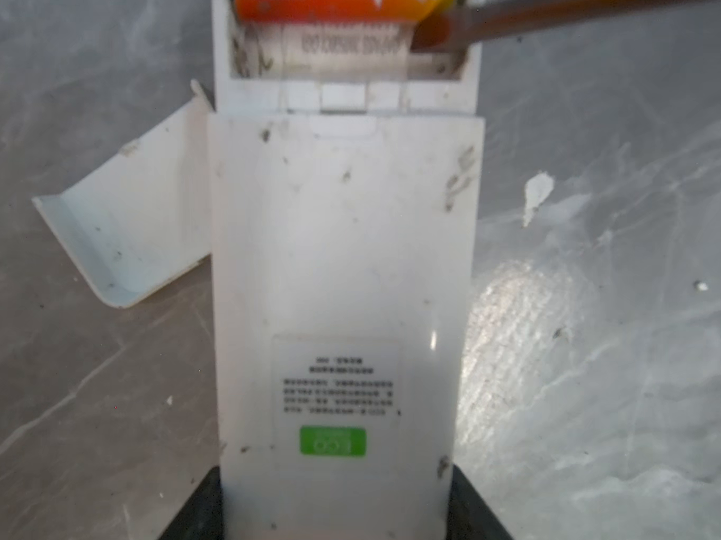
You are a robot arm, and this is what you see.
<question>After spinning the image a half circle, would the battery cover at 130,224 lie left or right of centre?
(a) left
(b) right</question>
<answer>(b)</answer>
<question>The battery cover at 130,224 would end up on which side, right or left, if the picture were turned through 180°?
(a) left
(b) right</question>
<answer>(b)</answer>
